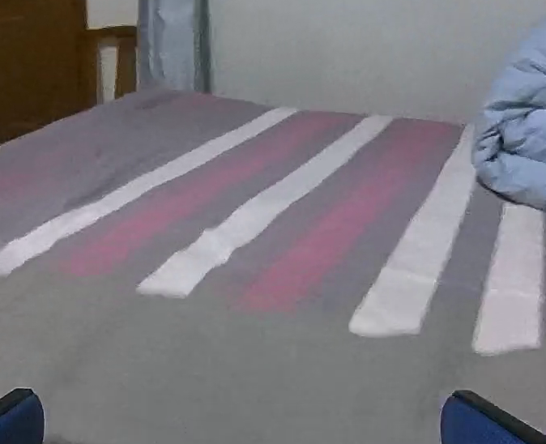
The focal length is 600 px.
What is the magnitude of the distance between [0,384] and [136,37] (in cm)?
155.4

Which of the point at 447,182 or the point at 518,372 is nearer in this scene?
the point at 518,372

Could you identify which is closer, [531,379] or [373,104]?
[531,379]

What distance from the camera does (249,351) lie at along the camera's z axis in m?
0.445

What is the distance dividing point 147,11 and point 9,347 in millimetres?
1396

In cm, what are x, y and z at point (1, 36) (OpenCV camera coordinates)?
(-97.1, -68.0, 195.4)

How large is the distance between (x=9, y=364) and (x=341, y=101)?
1.379m

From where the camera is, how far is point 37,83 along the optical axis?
6.446 ft

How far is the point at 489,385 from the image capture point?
401 millimetres

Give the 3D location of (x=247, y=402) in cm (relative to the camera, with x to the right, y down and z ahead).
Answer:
(-1.7, 12.0, 39.2)

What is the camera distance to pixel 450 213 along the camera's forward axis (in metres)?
0.695

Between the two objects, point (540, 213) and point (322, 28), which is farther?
point (322, 28)

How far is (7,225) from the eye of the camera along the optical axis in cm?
67.9

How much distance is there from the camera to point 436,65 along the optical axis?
1544 millimetres

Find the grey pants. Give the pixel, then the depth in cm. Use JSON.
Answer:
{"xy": [245, 371], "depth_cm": 42.3}

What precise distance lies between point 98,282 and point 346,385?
26.5 centimetres

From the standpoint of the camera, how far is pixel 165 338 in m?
0.463

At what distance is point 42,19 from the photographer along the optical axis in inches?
73.68
